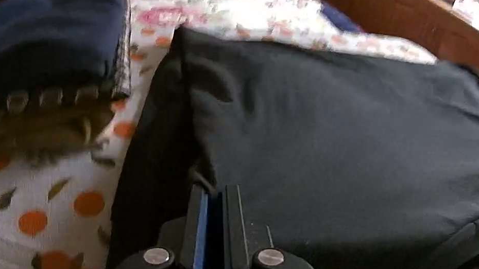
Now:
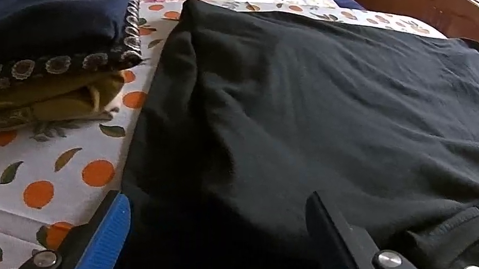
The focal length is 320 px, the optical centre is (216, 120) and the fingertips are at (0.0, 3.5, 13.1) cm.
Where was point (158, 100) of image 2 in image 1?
[147, 132]
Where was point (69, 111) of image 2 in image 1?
[61, 141]
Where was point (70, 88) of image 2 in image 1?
[62, 119]
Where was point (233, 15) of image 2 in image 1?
[221, 44]
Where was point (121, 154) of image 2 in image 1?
[111, 185]
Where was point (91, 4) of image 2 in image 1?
[82, 39]
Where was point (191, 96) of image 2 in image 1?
[179, 128]
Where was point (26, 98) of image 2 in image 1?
[19, 127]
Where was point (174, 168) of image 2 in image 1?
[160, 202]
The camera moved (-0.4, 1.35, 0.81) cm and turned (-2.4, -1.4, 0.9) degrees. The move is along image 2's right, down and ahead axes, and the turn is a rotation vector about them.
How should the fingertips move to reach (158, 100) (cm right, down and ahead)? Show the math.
Same point in image 1: (147, 132)
Lens distortion: small
Without the rotation = (147, 132) rotated by (2.4, 1.4, -0.9) degrees = (155, 120)
Shift in y = 120 - 100 = 20 px
Pixels from centre = 120 - 120 = 0 px
Depth = (focal length * move down - pixels from centre * move ahead) / shift = (320 * 1.35 - 0 * 0.81) / 20 = (432 - 0) / 20 = 432 / 20 = 21.6 cm
Right of the camera = (x - centre x) * depth / focal length = (158 - 216) * 21.6 / 320 = -3.9 cm
Down from the camera = (y - centre y) * depth / focal length = (100 - 120) * 21.6 / 320 = -1.4 cm
From the fingertips = (right, down, depth) - fingertips = (-3.9, -1.4, 21.6) - (0.0, 3.5, 13.1) = (-3.9, -4.9, 8.5) cm
Would the fingertips close on that exact spot? no
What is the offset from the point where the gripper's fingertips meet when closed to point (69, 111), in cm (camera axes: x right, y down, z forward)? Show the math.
Same point in image 1: (61, 141)
Lens distortion: too large to triangulate
Depth by eye: about 19.7 cm
Right of the camera: about -9.7 cm
Down from the camera: about -0.6 cm
From the fingertips = (right, down, depth) - fingertips = (-9.7, -0.6, 19.7) - (0.0, 3.5, 13.1) = (-9.7, -4.1, 6.6) cm
Would the fingertips close on that exact spot? no
